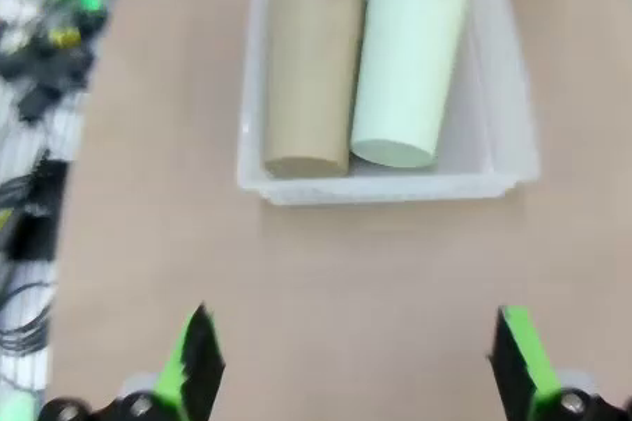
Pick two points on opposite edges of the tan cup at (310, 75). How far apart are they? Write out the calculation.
Real size: about 6.7 cm
Edge pixels: (267, 74), (355, 77)
Size in the image = sqrt((355 - 267)^2 + (77 - 74)^2) = 88 px
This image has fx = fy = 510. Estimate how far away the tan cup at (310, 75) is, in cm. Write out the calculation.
Depth = focal length * real size / size in the image = 510 * 6.7 / 88 = 38.8 cm
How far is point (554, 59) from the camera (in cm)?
45.4
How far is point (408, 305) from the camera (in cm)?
37.4
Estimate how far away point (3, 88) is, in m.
0.670
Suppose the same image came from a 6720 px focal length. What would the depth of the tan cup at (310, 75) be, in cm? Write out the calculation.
Depth = focal length * real size / size in the image = 6720 * 6.7 / 88 = 511.6 cm
